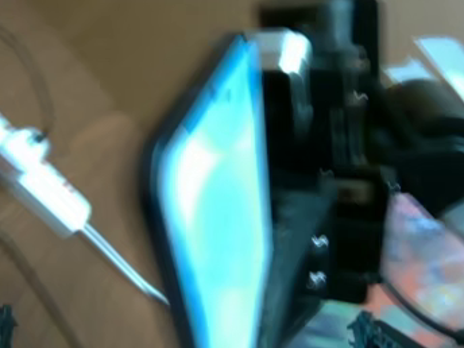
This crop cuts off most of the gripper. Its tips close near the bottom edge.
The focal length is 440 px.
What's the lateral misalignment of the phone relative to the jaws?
Right by 0.5 cm

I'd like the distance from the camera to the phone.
9.7 cm

